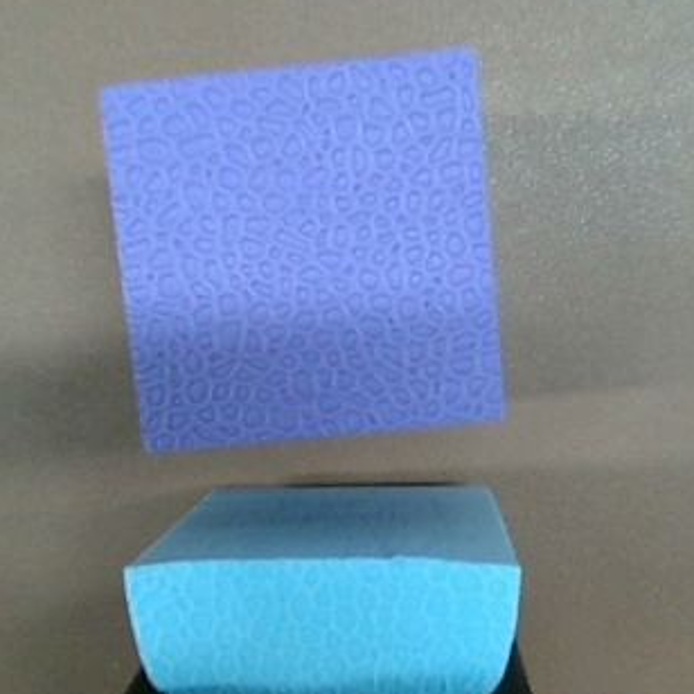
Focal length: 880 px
[request] Quick check: width of the purple block at pixel 307,253? No need to be exact. Don't use digits.
[reply] six centimetres
[request] What's the range from the camera to the blue block at pixel 327,616? No need to be exact. Don't use digits.
[reply] thirteen centimetres
[request] What's the spatial distance between the purple block at pixel 307,253 and the blue block at pixel 327,616? No need to be exact. Don't use digits.
[reply] six centimetres
